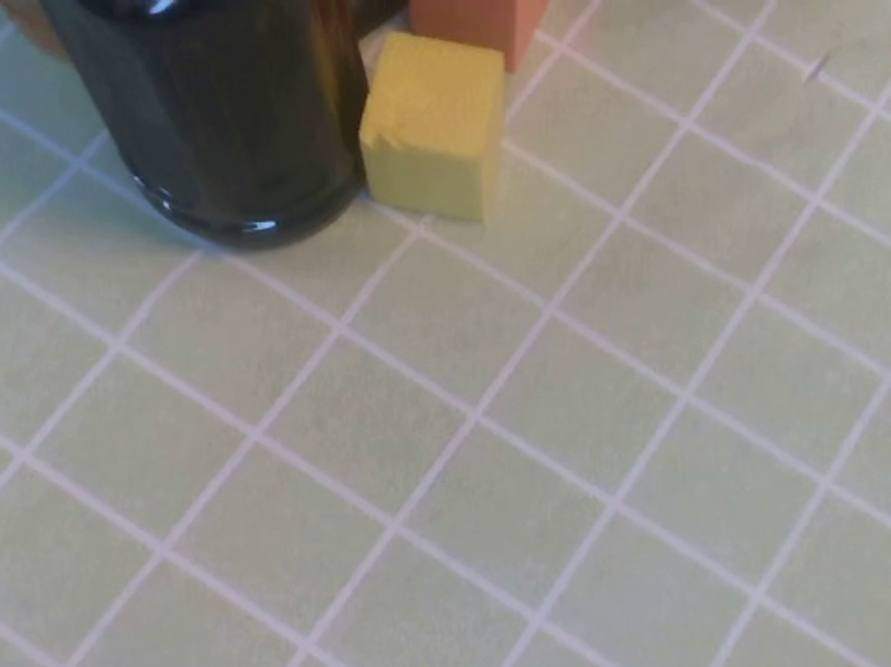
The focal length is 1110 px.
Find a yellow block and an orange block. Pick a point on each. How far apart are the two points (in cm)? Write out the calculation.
Yellow block: at (432, 120), depth ≈ 31.8 cm
Orange block: at (502, 26), depth ≈ 34.6 cm
Offset in the image plane ≈ 4.1 cm
Depth offset = 34.6 - 31.8 = 2.8 cm
Total distance = √(offset in the image plane² + depth offset²) = √(4.1² + 2.8²) = 5.0 cm
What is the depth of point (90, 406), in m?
0.324
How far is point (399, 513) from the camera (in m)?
0.322
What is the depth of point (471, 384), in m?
0.335
